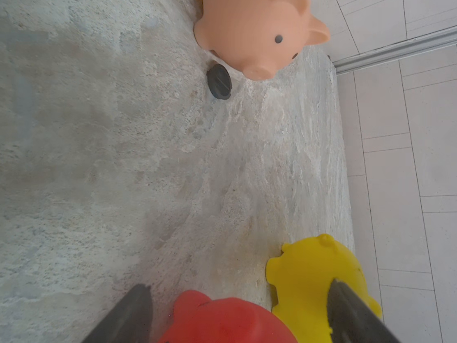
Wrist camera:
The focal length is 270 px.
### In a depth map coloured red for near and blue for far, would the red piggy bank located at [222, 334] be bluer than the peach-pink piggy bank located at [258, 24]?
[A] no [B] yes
A

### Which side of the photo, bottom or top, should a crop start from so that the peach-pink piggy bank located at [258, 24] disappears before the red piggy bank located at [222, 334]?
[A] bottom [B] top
B

